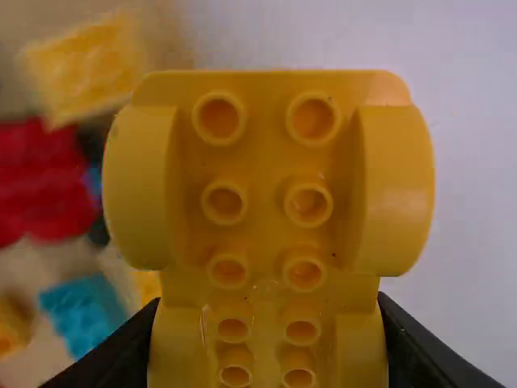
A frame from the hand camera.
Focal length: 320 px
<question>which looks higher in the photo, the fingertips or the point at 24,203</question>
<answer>the point at 24,203</answer>
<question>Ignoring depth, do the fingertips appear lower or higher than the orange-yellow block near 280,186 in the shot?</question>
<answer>lower</answer>
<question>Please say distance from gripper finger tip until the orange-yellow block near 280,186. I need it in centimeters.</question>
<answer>4.7</answer>
